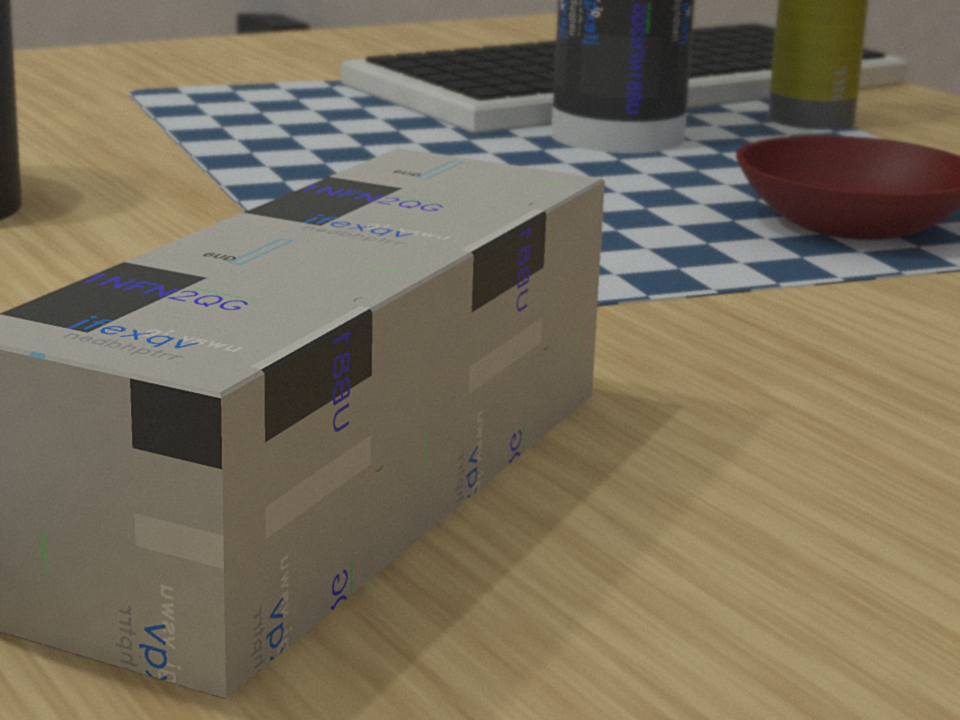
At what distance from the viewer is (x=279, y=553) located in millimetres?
389

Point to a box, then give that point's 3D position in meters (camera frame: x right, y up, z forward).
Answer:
[283,406], at (-0.041, -0.010, 0.379)

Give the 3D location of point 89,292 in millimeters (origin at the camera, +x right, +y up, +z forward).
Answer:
(-90, 15, 413)

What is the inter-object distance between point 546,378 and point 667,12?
36.9 cm

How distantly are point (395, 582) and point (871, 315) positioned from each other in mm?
270

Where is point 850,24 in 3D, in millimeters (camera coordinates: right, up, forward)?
(186, 168, 902)

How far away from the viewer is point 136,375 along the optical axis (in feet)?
1.196

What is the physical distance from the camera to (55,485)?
382 mm

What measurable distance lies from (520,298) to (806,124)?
0.469 m

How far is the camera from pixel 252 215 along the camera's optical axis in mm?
478

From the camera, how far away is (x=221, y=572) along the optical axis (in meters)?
0.369

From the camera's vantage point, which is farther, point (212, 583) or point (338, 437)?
point (338, 437)

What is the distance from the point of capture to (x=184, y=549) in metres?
0.372

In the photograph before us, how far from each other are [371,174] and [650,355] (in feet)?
0.403

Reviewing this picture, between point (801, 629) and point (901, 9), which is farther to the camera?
point (901, 9)

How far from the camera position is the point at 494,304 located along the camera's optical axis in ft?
1.547

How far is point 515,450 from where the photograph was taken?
504 millimetres

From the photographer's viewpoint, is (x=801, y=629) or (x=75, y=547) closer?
(x=75, y=547)
